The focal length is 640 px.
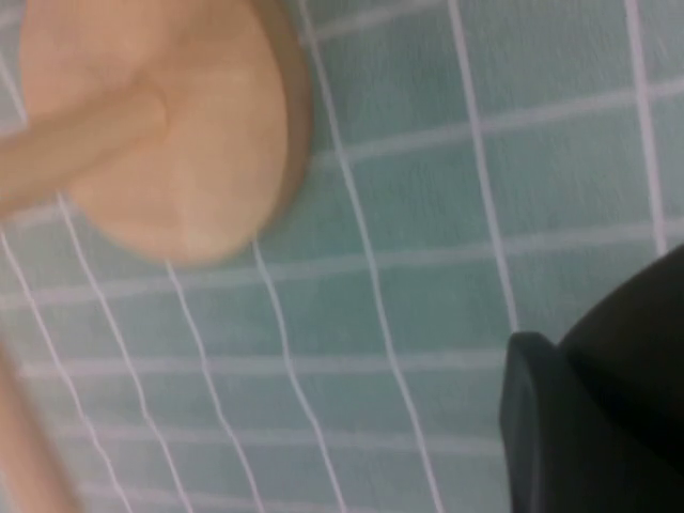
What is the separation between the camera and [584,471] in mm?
70

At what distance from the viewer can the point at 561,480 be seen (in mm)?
67
